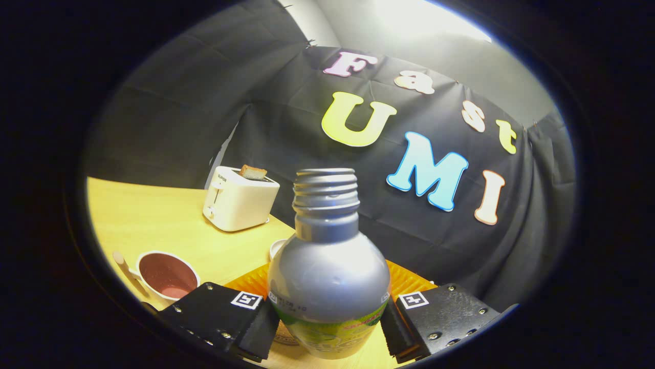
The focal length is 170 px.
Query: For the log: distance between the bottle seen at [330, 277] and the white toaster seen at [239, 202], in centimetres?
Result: about 38 cm
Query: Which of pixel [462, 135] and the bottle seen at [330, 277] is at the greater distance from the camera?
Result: pixel [462, 135]
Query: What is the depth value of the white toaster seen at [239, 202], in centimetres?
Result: about 37 cm
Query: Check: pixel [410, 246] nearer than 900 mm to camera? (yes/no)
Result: yes
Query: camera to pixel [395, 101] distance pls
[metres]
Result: about 0.67 m
